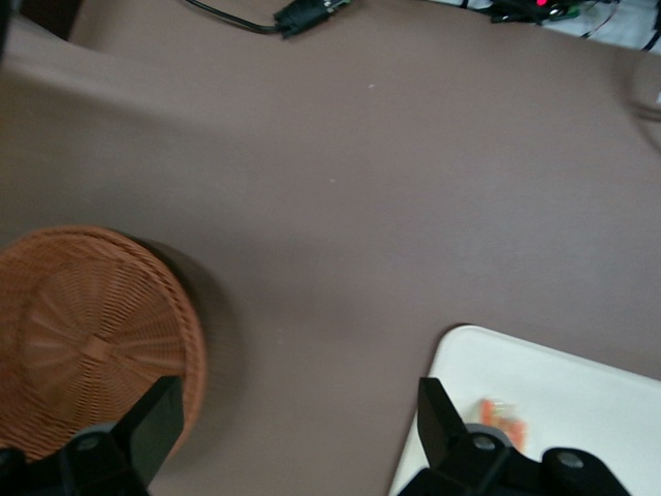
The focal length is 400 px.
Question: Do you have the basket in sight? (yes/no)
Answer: yes

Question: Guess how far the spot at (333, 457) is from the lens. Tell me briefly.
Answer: 0.472 metres, roughly.

